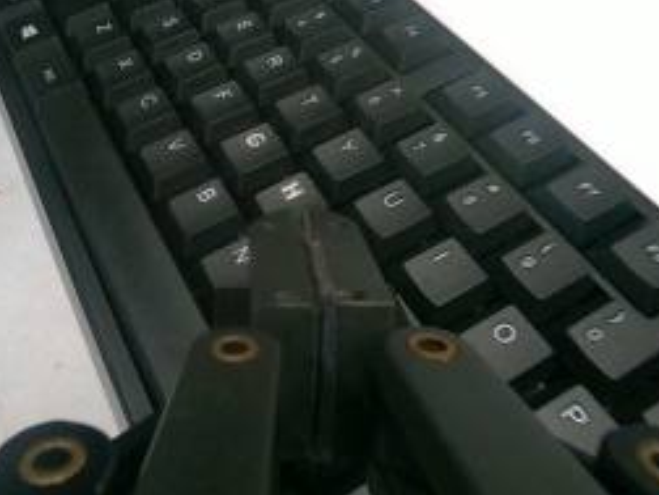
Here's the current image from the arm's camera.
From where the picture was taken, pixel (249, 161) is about 5.5 inches away.
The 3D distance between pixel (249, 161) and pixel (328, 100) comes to 1.1 inches.
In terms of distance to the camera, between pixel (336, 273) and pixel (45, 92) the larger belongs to pixel (45, 92).
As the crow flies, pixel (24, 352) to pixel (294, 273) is 3.4 inches.
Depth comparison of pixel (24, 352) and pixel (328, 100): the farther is pixel (328, 100).
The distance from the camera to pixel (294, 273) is 3.3 inches.
